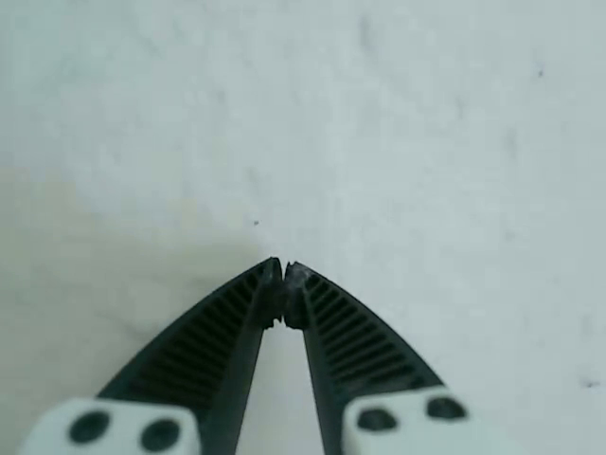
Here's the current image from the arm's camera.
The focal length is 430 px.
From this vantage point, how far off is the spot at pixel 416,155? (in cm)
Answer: The spot at pixel 416,155 has a depth from the camera of 15 cm.
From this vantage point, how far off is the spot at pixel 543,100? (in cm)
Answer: The spot at pixel 543,100 has a depth from the camera of 16 cm.
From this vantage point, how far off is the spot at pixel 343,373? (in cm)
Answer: The spot at pixel 343,373 has a depth from the camera of 9 cm.
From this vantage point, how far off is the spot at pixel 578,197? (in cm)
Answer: The spot at pixel 578,197 has a depth from the camera of 16 cm.
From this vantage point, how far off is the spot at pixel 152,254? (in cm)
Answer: The spot at pixel 152,254 has a depth from the camera of 13 cm.
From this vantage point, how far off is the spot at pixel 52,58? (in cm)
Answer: The spot at pixel 52,58 has a depth from the camera of 12 cm.
